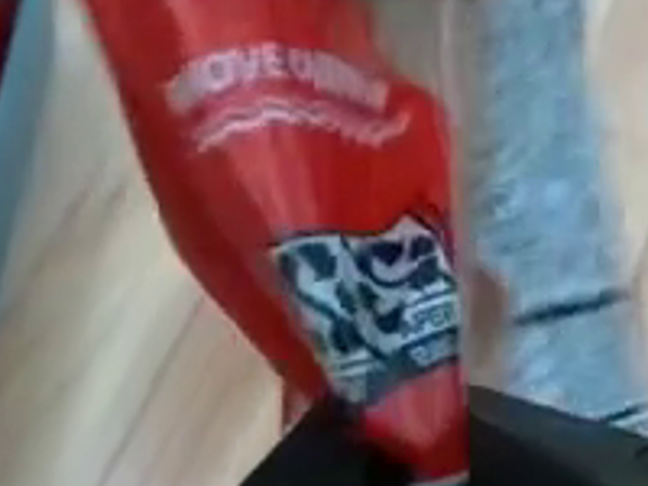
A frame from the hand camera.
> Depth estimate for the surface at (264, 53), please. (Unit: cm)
10
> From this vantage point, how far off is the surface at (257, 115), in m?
0.10
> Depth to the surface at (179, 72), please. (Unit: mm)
99
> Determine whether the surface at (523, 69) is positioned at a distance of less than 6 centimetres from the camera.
No
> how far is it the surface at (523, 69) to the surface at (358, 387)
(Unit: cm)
6
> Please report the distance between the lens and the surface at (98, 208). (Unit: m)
0.36
